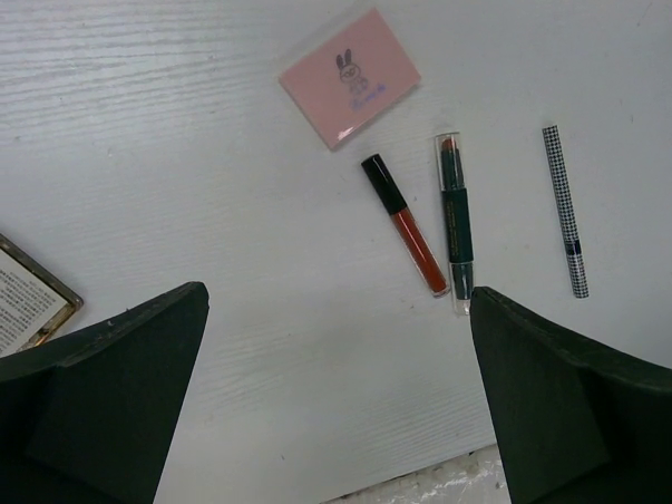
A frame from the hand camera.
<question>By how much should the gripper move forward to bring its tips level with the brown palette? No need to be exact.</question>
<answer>0.04 metres</answer>
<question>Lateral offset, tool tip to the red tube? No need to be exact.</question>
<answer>right: 0.04 metres</answer>
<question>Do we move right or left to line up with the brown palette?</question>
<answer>left</answer>
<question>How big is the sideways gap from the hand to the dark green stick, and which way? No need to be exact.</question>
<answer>right: 0.07 metres</answer>
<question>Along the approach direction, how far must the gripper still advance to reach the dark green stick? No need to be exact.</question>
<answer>0.11 metres</answer>
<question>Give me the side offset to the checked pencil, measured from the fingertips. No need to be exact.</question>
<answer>right: 0.16 metres</answer>
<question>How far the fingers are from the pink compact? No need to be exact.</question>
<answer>0.16 metres</answer>
